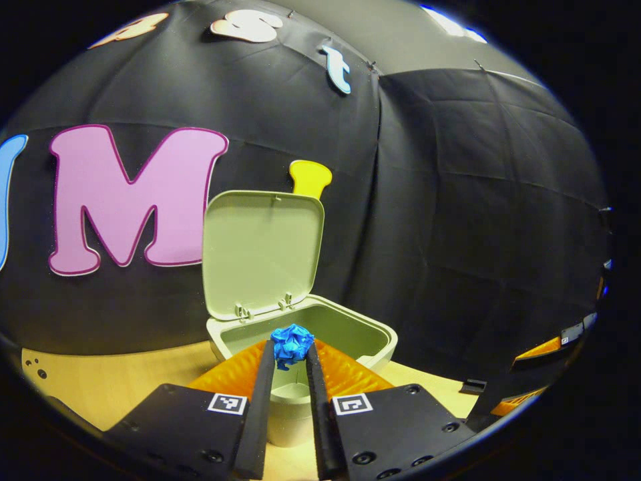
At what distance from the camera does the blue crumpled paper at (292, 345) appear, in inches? Around 5.0 inches.
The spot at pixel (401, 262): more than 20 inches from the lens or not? yes
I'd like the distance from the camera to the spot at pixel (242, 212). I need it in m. I'd estimate 0.255 metres.
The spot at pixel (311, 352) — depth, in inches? Maybe 4.7 inches.
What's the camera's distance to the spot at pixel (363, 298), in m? Maybe 0.909 metres.
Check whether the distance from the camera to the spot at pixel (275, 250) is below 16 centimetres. no
